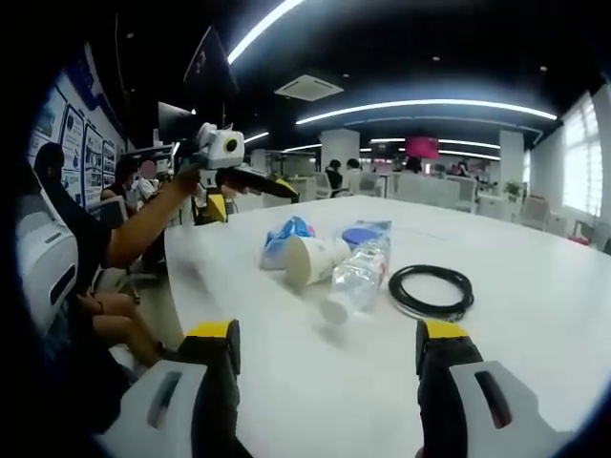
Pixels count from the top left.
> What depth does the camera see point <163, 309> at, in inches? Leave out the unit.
43.9
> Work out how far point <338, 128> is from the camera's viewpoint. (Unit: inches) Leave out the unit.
196.0
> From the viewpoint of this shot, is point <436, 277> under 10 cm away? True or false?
False.
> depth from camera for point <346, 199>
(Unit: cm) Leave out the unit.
110.6
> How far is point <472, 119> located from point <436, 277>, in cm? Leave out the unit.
518.5
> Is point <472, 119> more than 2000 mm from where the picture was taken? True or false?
True.
